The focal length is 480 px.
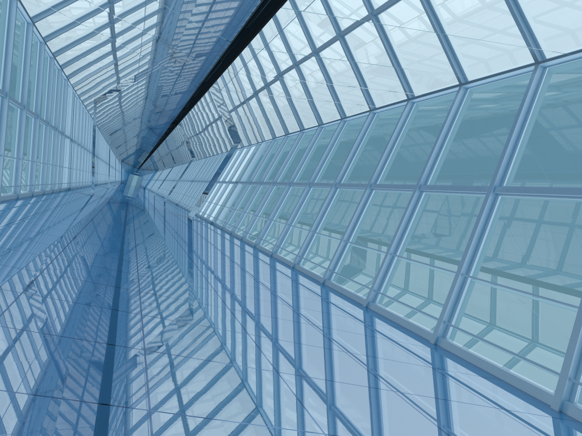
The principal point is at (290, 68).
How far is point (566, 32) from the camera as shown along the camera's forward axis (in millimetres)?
6452

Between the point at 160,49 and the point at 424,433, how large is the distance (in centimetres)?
831

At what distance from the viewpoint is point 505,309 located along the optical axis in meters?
41.9

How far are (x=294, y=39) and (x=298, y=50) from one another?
627 millimetres

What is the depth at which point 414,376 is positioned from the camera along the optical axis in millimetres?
4510

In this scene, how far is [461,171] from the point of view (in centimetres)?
4265

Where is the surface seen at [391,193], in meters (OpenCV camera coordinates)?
(7.60, 9.53, 36.45)

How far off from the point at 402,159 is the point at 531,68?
31.7 metres

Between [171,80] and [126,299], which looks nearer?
[126,299]

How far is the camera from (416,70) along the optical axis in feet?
29.0

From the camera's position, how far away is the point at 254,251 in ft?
45.7

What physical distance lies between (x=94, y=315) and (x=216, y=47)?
508cm

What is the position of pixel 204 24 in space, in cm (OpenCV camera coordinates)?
(-137, -70, 762)

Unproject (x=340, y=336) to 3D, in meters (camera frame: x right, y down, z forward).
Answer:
(0.55, 3.02, 5.40)

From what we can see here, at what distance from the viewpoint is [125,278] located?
5676mm

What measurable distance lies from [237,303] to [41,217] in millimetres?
5676

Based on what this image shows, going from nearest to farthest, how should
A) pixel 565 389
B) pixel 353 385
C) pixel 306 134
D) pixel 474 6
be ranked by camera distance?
pixel 353 385
pixel 565 389
pixel 474 6
pixel 306 134

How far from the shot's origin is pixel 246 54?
8.36 meters

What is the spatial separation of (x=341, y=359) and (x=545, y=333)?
161ft

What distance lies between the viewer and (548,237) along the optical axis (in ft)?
149

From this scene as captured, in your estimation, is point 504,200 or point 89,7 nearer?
point 89,7

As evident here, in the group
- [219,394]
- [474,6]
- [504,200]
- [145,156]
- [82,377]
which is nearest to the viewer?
[82,377]
